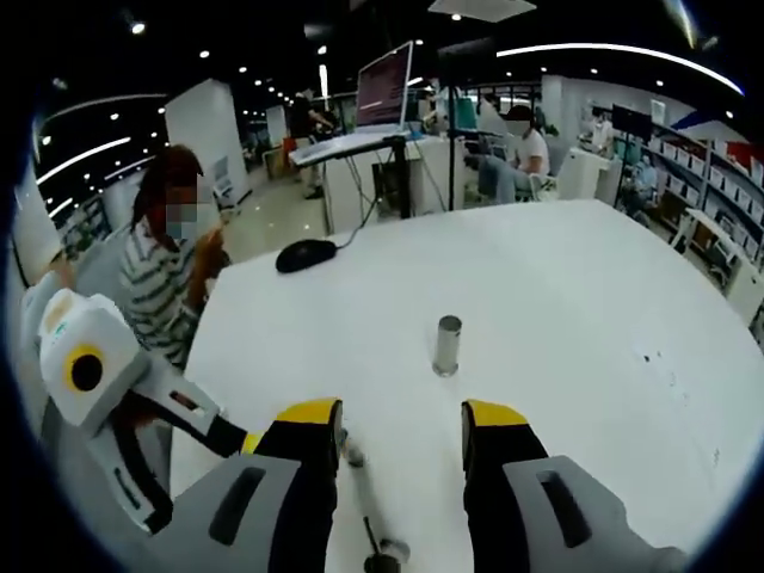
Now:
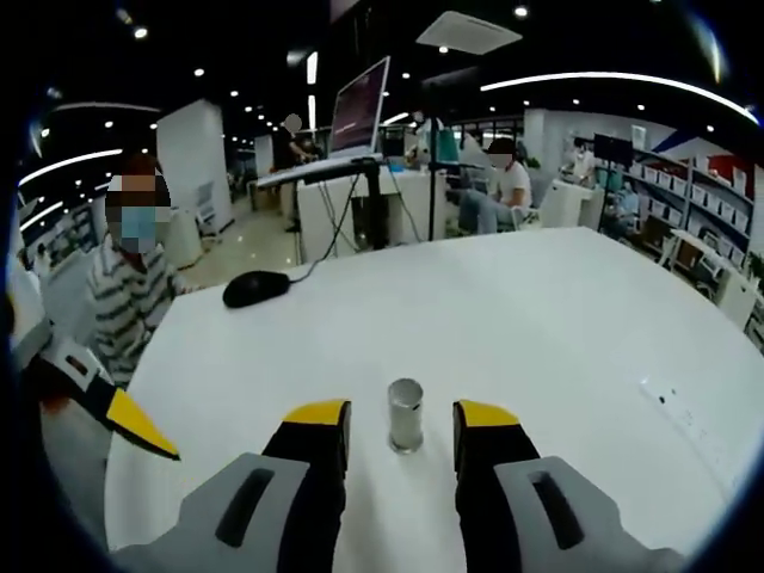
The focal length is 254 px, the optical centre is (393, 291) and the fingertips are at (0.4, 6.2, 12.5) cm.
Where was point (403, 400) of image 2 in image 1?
[448, 328]
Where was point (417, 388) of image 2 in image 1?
[457, 321]
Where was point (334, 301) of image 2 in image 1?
[378, 264]
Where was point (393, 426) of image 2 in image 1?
[437, 353]
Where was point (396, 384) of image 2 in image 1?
[442, 321]
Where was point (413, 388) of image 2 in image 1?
[454, 321]
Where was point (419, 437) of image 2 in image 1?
[456, 365]
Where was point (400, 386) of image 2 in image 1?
[445, 321]
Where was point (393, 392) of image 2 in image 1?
[439, 325]
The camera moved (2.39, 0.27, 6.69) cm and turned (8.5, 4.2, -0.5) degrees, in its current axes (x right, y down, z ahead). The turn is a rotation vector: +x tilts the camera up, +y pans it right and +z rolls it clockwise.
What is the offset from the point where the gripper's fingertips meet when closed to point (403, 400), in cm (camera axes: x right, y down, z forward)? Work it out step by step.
In image 1: (448, 328)
Lens distortion: too large to triangulate
Depth by eye ≈ 12.6 cm
Right of the camera ≈ 0.5 cm
Down from the camera ≈ 5.8 cm
From the fingertips = (right, down, depth) − fingertips = (0.5, 5.8, 12.6) − (0.4, 6.2, 12.5) = (0.1, -0.4, 0.1) cm
Would closing now pinch that exact spot? yes
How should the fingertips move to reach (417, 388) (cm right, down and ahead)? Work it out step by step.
In image 1: (457, 321)
Lens distortion: too large to triangulate
Depth by eye ≈ 13.2 cm
Right of the camera ≈ 1.3 cm
Down from the camera ≈ 5.3 cm
From the fingertips = (right, down, depth) − fingertips = (1.3, 5.3, 13.2) − (0.4, 6.2, 12.5) = (0.9, -0.9, 0.7) cm
Would closing now pinch that exact spot? maybe
